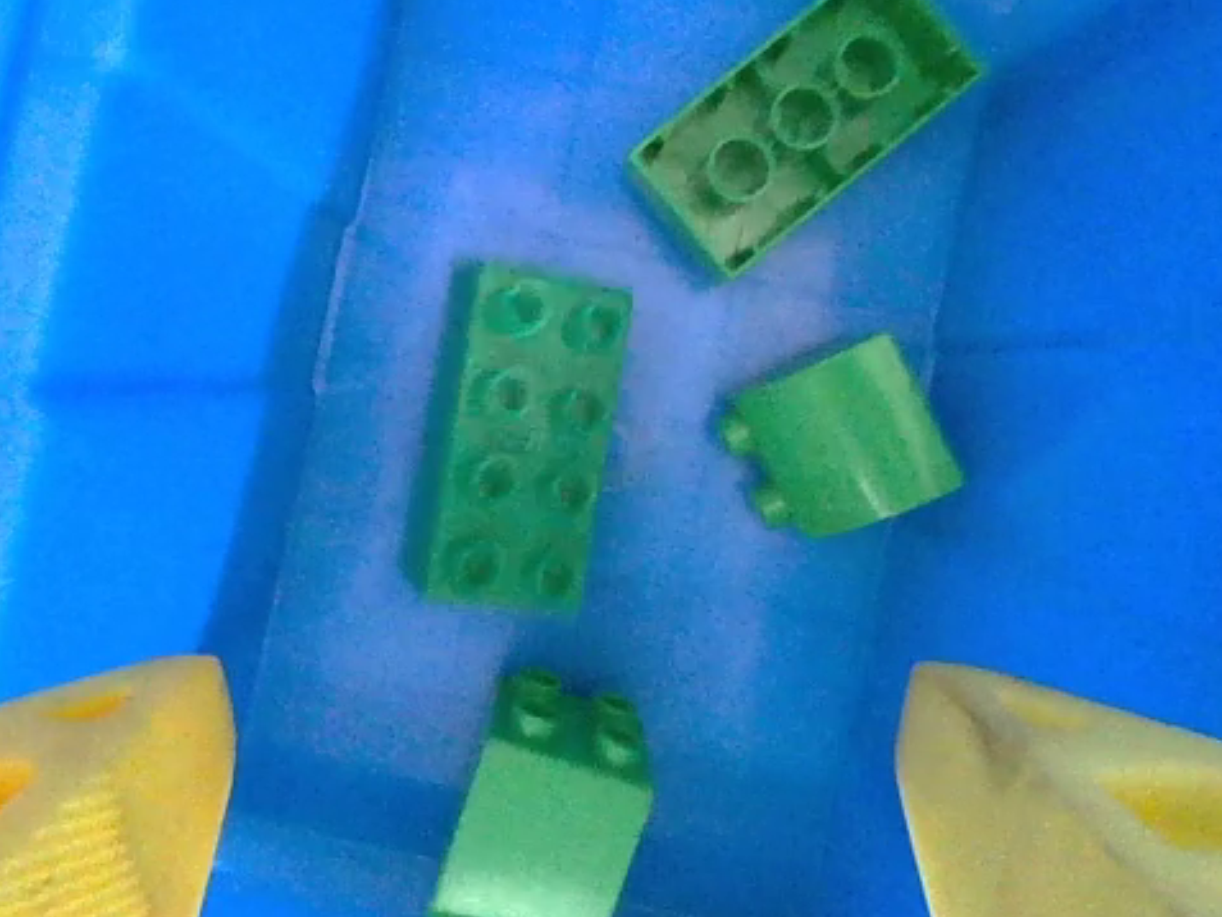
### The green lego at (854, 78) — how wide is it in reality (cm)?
3.0 cm

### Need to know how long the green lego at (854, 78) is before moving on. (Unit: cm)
6.3 cm

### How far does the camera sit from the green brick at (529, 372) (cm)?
18.6 cm

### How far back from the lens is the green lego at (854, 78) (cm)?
19.4 cm

